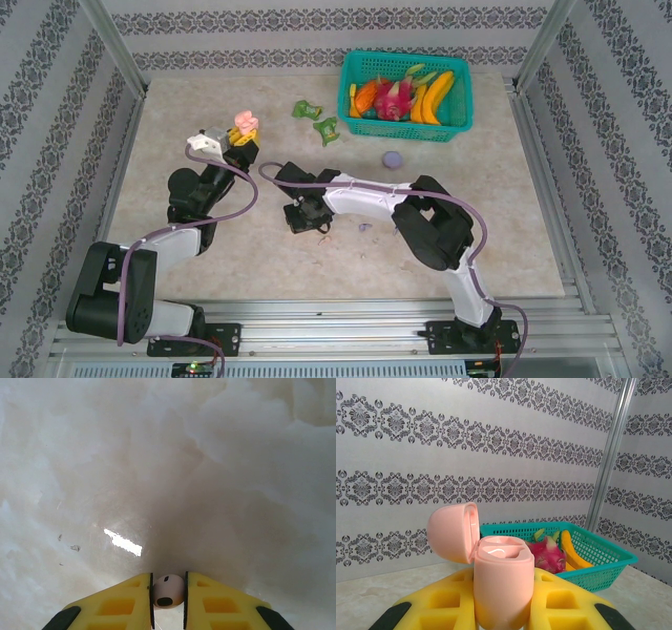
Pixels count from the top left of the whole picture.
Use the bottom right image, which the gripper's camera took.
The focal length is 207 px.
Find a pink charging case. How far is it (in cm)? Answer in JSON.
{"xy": [503, 588], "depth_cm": 6.2}
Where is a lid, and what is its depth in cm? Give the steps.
Pixel: (454, 533)
Edge pixels: (449, 505), (457, 562)
Size in pixels = sqrt((457 - 449)^2 + (562 - 505)^2) = 58 px
True size: about 2.1 cm
Depth = focal length * true size / size in pixels = 207 * 2.1 / 58 = 7.5 cm
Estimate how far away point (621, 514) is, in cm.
79.7
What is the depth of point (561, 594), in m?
0.071
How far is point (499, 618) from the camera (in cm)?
6.3
